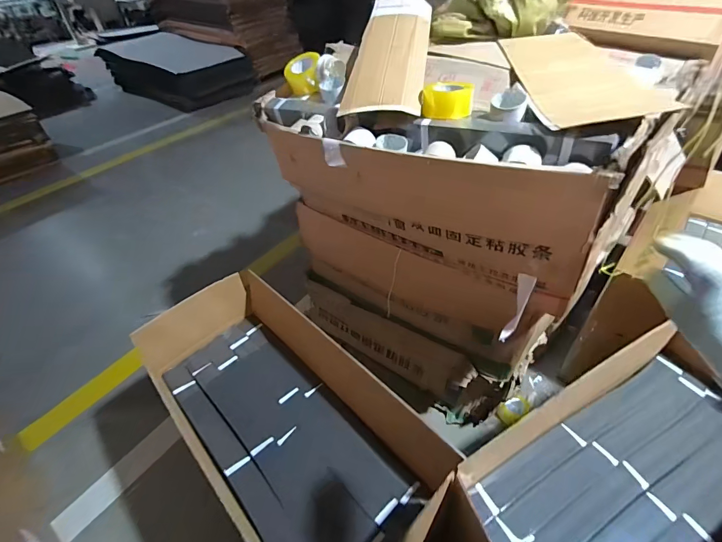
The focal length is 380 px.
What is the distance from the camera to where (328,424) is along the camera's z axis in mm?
1217

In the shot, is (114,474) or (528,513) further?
(114,474)

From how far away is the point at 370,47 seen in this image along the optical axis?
1102 millimetres

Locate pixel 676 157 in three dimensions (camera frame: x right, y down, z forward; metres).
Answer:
(1.422, -0.510, 1.693)

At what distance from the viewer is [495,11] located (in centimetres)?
112.1

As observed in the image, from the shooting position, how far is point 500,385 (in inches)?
58.18

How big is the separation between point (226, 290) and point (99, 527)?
106.9 centimetres

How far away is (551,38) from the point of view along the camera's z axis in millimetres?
1111

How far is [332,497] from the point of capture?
42.97 inches

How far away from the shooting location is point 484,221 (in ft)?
3.12

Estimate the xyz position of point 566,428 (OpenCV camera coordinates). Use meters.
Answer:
(0.637, 0.488, 1.162)

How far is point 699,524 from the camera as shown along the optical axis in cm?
94.4

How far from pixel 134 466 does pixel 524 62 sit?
2.09m

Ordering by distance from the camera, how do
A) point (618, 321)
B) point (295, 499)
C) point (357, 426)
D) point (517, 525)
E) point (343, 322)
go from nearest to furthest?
1. point (517, 525)
2. point (295, 499)
3. point (357, 426)
4. point (618, 321)
5. point (343, 322)

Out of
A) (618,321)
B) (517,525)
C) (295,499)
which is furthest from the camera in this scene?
(618,321)

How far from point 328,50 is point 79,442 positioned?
1.97 m

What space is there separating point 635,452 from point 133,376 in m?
2.10

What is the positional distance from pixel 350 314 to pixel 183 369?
784 millimetres

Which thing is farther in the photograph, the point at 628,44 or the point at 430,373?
the point at 430,373

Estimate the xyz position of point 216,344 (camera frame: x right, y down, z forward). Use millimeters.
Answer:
(-555, 283, 1440)

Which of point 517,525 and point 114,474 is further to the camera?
point 114,474

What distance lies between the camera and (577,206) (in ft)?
2.62

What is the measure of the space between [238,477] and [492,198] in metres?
1.06
